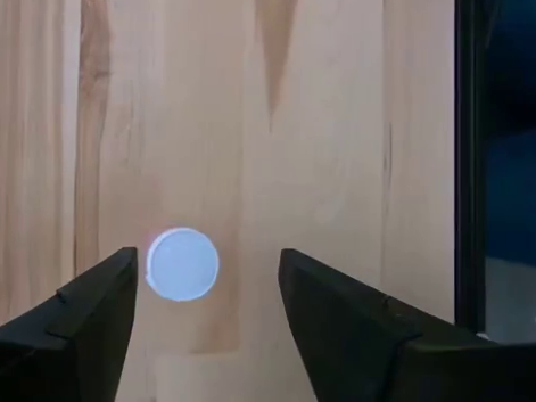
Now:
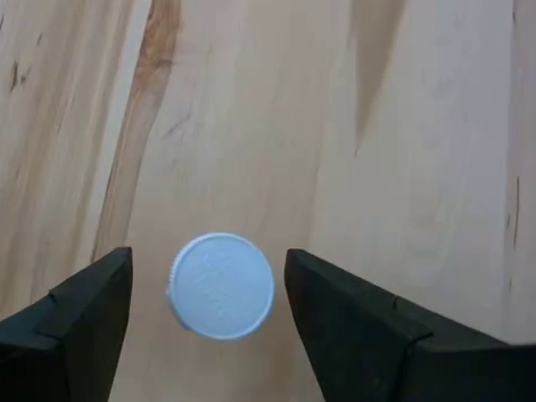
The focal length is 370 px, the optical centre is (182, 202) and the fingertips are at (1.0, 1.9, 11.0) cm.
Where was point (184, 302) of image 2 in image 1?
[160, 283]
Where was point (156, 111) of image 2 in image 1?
[103, 118]
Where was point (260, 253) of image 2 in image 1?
[206, 238]
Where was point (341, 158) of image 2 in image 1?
[259, 140]
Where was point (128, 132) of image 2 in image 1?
[83, 141]
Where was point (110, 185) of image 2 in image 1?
[77, 189]
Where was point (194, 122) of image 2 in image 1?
[137, 124]
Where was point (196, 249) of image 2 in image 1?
[163, 244]
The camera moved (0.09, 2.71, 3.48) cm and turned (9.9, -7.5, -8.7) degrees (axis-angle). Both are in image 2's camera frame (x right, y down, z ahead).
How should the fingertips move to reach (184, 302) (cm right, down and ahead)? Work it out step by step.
Same point in image 1: (160, 283)
Lens distortion: small
Without the rotation = (160, 283) rotated by (-9.9, 7.5, 8.7) degrees = (191, 352)
Disparity in y = 352 − 302 = 50 px
Pixels from centre = 352 − 202 = 150 px
Depth = (focal length × move down − pixels from centre × move ahead) ÷ disparity = (370 × 2.71 − 150 × 3.48) ÷ 50 = (1002.7 − 522) ÷ 50 = 480.7 ÷ 50 = 9.6 cm
Right of the camera = (x − centre x) × depth ÷ focal length = (184 − 182) × 9.6 ÷ 370 = 0.1 cm
Down from the camera = (y − centre y) × depth ÷ focal length = (302 − 202) × 9.6 ÷ 370 = 2.6 cm
From the fingertips = (right, down, depth) − fingertips = (0.1, 2.6, 9.6) − (1.0, 1.9, 11.0) = (-0.9, 0.7, -1.4) cm
Between the fingers? yes
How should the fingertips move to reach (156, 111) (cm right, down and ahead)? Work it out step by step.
Same point in image 1: (103, 118)
Lens distortion: small
Without the rotation = (103, 118) rotated by (-9.9, 7.5, 8.7) degrees = (162, 177)
Disparity in y = 177 − 111 = 66 px
Pixels from centre = 177 − 202 = -25 px
Depth = (focal length × move down − pixels from centre × move ahead) ÷ disparity = (370 × 2.71 − (-25) × 3.48) ÷ 66 = (1002.7 − (-87)) ÷ 66 = 1089.7 ÷ 66 = 16.5 cm
Right of the camera = (x − centre x) × depth ÷ focal length = (156 − 182) × 16.5 ÷ 370 = -1.2 cm
Down from the camera = (y − centre y) × depth ÷ focal length = (111 − 202) × 16.5 ÷ 370 = -4.1 cm
From the fingertips = (right, down, depth) − fingertips = (-1.2, -4.1, 16.5) − (1.0, 1.9, 11.0) = (-2.2, -6.0, 5.5) cm
Between the fingers? no
